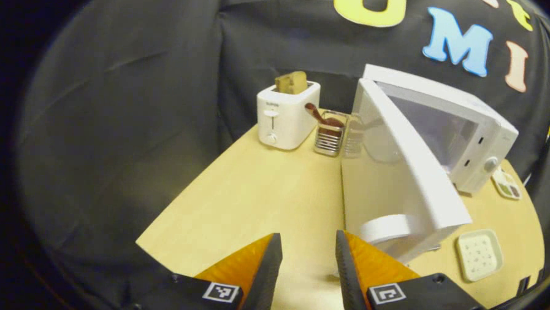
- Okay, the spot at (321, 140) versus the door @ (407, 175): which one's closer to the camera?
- Going with the door @ (407, 175).
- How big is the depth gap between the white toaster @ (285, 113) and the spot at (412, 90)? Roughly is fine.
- by 18 centimetres
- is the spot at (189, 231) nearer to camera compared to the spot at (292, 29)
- Yes
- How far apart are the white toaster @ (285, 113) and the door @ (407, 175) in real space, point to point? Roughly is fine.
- 40 centimetres
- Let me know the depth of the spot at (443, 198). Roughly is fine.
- Somewhere near 10 centimetres.
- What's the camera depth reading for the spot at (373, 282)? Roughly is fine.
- Around 7 centimetres.
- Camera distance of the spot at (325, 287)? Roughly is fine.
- I'd say 25 centimetres.
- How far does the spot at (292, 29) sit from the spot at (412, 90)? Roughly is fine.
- About 61 centimetres, straight-line.
